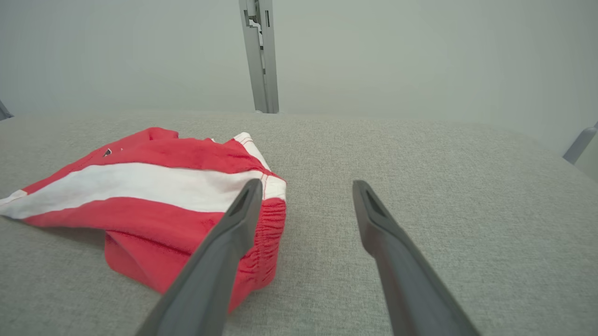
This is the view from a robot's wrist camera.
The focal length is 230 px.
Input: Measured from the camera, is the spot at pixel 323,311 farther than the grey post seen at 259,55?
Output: no
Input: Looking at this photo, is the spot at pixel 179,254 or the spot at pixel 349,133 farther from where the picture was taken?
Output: the spot at pixel 349,133
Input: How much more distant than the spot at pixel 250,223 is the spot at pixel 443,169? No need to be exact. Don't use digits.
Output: one hundred seventy-six millimetres
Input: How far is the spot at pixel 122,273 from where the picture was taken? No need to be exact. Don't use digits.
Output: one hundred fifty-nine millimetres
